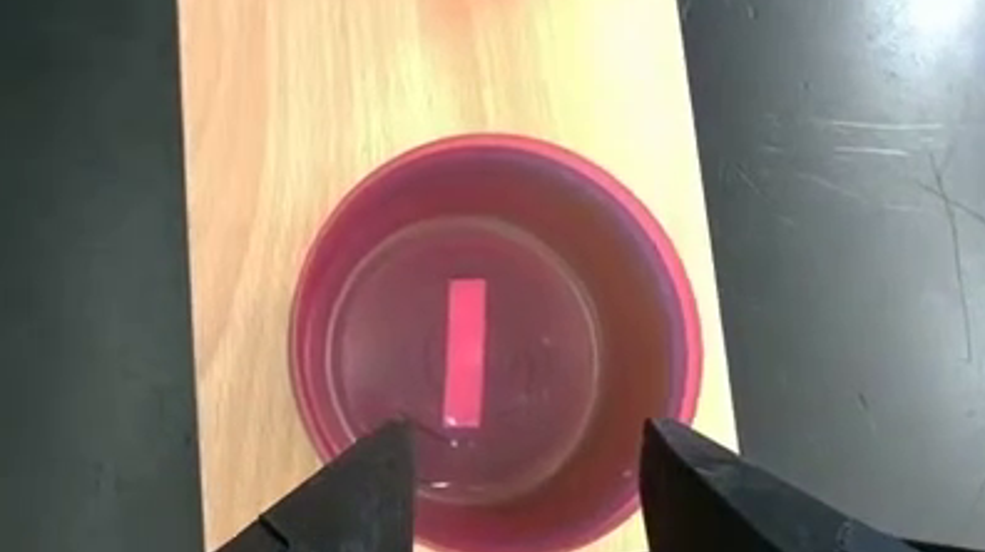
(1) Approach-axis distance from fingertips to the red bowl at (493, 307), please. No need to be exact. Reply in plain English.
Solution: The fingertips would come level with the red bowl at (493, 307) after a forward move of 16 cm.
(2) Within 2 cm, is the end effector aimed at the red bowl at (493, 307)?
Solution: No.
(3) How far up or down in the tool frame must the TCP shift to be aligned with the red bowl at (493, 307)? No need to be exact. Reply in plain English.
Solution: The up/down offset of the red bowl at (493, 307) from the tool axis, in the gripper's frame, is 3 cm down.
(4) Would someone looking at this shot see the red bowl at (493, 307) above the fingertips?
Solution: Yes.
